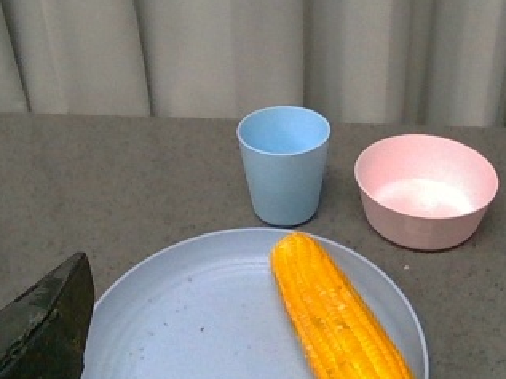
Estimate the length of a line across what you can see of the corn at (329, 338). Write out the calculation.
Actual size ≈ 4.7 cm
Edges: (307, 354), (371, 312)
Size in the image = √((371 − 307)² + (354 − 312)²) = 77 px
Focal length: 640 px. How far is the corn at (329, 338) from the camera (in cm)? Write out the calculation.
Distance = focal length × actual size ÷ size in the image = 640 × 4.7 ÷ 77 = 39.1 cm
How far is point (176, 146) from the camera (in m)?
0.665
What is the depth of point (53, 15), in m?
0.642
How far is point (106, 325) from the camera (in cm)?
42.8
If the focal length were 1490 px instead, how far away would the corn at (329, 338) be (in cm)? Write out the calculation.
Distance = focal length × actual size ÷ size in the image = 1490 × 4.7 ÷ 77 = 90.9 cm
